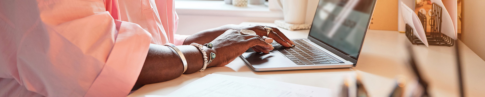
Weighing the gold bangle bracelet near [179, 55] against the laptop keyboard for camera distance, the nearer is the gold bangle bracelet.
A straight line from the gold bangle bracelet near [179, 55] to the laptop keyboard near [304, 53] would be 336 mm long.
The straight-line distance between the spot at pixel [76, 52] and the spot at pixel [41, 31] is 72 mm.
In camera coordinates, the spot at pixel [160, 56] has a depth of 687 mm.
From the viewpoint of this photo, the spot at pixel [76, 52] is 614 mm away.
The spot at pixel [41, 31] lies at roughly 621 mm from the camera.
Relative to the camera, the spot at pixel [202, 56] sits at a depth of 752 mm.
